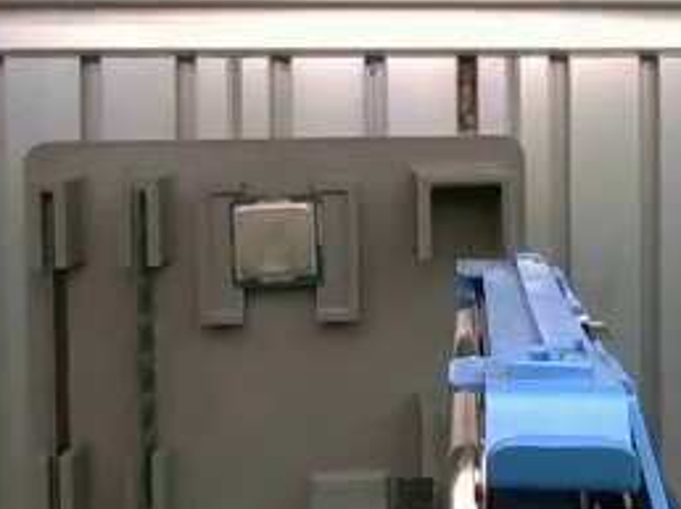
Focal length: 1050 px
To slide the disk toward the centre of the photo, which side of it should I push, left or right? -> right
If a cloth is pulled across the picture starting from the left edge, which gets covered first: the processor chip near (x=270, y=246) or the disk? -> the processor chip
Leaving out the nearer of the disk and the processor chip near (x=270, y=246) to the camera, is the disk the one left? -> no
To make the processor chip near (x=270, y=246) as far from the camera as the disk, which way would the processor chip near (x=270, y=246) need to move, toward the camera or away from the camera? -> toward the camera
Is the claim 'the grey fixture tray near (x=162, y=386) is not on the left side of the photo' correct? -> no
